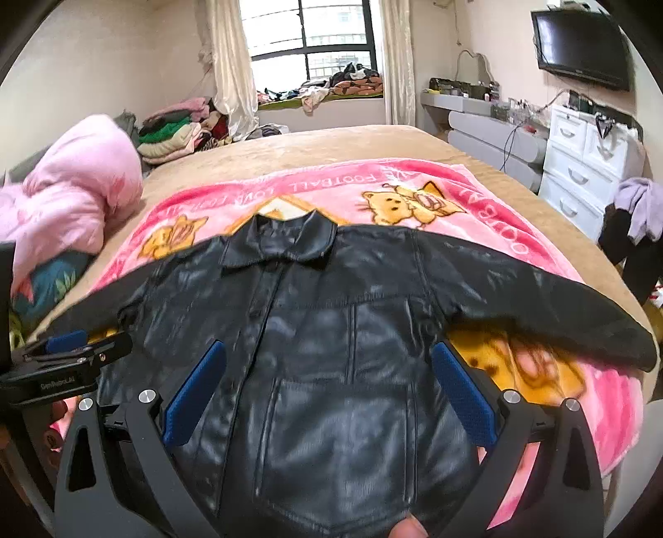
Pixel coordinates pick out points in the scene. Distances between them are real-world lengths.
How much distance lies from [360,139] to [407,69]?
1819mm

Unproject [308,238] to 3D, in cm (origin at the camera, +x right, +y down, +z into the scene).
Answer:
(-3.4, -5.4, 40.2)

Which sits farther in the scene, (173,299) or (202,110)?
(202,110)

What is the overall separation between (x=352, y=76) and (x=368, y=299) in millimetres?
2853

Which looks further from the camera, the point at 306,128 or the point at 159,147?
the point at 306,128

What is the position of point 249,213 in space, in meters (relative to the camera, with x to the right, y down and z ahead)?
(-0.191, -0.141, 0.577)

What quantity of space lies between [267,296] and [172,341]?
0.150 meters

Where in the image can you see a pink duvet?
(79, 190)

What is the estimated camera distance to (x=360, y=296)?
0.313 m

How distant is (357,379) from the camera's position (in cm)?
23.0

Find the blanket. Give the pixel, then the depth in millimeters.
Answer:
[456, 195], 502 millimeters

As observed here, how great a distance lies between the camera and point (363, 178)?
0.658 meters

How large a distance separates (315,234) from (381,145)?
816 millimetres

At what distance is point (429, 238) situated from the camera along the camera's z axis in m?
0.349

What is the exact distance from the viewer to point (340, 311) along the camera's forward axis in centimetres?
30.4

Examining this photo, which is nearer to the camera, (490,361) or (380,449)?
(380,449)

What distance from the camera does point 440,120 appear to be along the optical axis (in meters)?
2.200

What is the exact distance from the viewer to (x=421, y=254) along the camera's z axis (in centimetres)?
33.1

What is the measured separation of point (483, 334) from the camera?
24.0 cm
